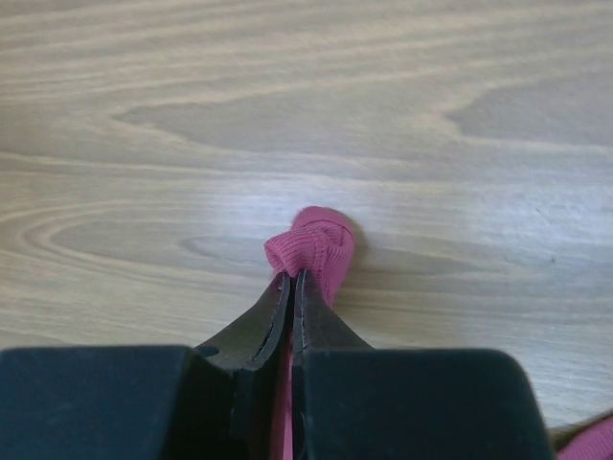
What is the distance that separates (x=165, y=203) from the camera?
0.717 feet

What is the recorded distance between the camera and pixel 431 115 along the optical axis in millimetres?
181

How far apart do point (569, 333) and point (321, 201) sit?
0.129m

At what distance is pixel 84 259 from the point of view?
23.4 centimetres

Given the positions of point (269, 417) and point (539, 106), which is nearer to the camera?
point (269, 417)

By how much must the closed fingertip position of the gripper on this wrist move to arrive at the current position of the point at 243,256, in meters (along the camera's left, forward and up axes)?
(0.030, 0.058, 0.006)

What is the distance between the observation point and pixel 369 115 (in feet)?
0.617

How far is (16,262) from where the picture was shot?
0.816ft

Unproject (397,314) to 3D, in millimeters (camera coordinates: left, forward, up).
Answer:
(-44, 187, -41)

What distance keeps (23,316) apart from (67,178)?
98 millimetres

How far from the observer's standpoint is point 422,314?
18.3 cm

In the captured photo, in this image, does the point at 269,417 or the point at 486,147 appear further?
the point at 486,147

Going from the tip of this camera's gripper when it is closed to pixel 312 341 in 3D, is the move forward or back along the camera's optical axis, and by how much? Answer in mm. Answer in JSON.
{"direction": "back", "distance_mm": 69}

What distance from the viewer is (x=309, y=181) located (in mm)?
197

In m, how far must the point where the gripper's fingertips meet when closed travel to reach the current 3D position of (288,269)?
0.005

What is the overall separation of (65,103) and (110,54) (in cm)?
4.3

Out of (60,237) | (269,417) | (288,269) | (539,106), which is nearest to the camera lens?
(269,417)

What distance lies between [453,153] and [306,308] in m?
0.118

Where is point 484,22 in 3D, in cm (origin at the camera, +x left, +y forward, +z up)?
(-8.2, 17.4, 9.8)

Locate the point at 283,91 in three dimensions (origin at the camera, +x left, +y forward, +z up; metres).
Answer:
(0.013, 0.199, 0.074)

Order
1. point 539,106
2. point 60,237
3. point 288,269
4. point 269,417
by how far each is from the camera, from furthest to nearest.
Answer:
point 60,237 > point 539,106 > point 288,269 > point 269,417

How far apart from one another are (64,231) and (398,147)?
21.0cm

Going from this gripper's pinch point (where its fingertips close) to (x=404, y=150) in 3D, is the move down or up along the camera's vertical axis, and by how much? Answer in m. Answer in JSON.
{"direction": "up", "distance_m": 0.059}

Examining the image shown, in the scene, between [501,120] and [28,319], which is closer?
[501,120]

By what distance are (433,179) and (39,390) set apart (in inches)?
6.89

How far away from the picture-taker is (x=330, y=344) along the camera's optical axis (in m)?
0.079

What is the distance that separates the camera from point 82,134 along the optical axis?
23.3 centimetres
